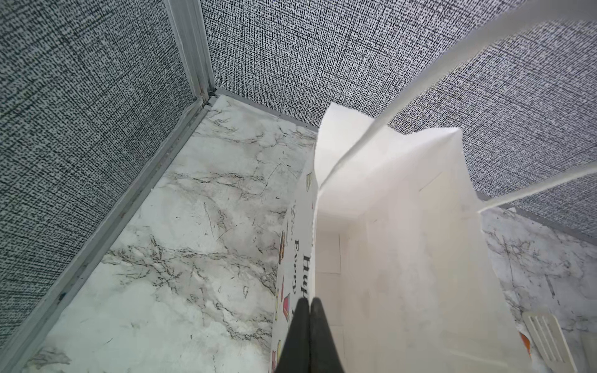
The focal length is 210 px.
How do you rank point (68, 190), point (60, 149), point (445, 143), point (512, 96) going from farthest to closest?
point (512, 96), point (68, 190), point (60, 149), point (445, 143)

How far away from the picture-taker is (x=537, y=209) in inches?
21.19

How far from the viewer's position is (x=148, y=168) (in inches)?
16.20

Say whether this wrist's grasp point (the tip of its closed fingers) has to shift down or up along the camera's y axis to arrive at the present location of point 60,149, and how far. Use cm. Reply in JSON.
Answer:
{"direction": "up", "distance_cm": 10.1}

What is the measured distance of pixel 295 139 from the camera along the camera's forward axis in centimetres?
46.6

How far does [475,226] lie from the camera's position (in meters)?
0.15

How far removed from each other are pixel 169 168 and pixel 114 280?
0.582 feet

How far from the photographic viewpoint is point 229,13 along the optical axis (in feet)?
1.23

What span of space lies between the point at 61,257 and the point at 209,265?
8.73 inches

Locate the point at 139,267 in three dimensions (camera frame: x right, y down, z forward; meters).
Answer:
(-0.248, 0.105, 0.305)

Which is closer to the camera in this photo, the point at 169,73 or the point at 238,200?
the point at 238,200

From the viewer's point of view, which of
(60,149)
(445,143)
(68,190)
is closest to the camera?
(445,143)

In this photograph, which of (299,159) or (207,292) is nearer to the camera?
(207,292)

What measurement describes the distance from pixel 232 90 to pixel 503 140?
60.6 centimetres

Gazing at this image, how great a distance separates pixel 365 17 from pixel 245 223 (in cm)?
37.3

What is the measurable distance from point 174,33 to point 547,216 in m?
0.95

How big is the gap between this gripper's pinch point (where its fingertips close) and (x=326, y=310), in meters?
0.24

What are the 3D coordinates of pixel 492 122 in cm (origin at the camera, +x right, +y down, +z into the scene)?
(36.3, -12.8, 40.8)

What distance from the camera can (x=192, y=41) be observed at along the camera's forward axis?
0.41 m

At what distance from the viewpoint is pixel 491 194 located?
0.54m

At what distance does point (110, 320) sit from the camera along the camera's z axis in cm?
27.4

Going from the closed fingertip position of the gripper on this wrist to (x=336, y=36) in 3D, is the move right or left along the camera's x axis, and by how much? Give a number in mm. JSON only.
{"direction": "right", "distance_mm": 51}

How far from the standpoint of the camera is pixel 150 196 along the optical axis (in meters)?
0.35

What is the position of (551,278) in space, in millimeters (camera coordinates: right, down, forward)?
(537, 180, 457)

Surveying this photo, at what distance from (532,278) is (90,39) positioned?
85.9 cm

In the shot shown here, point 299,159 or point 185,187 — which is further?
point 299,159

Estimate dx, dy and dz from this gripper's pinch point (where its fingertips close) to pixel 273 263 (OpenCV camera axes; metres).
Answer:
(-0.056, 0.062, 0.252)
